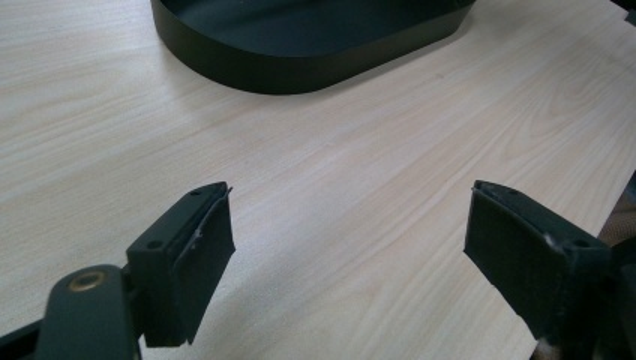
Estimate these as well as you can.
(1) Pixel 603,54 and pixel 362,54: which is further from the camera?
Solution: Of pixel 603,54 and pixel 362,54, the one sitting further away is pixel 603,54.
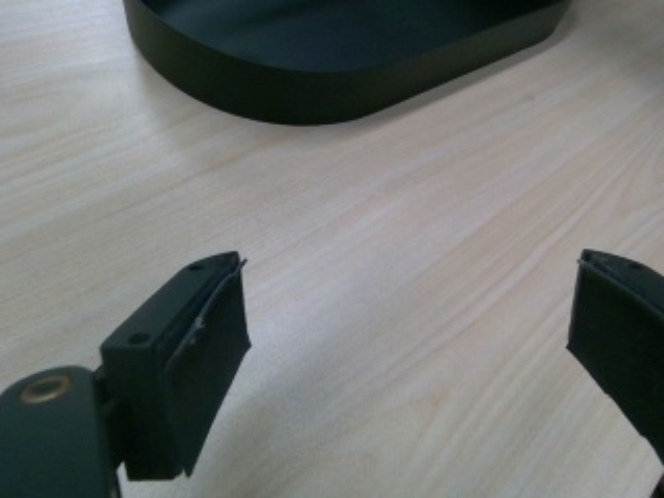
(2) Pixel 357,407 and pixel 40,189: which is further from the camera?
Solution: Of pixel 357,407 and pixel 40,189, the one sitting further away is pixel 40,189.
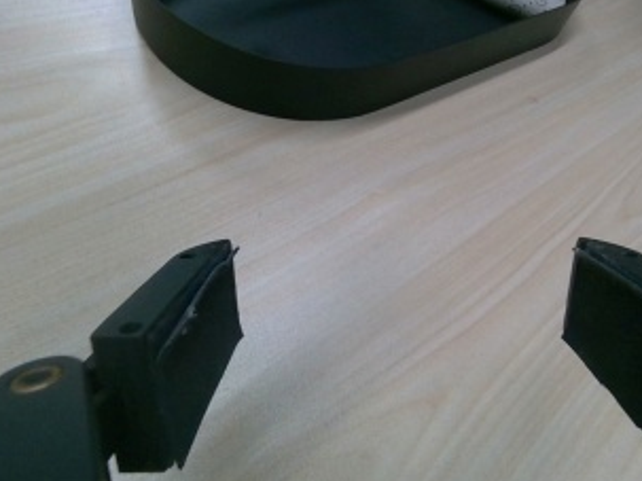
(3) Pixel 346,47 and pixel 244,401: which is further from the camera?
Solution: Of pixel 346,47 and pixel 244,401, the one sitting further away is pixel 346,47.
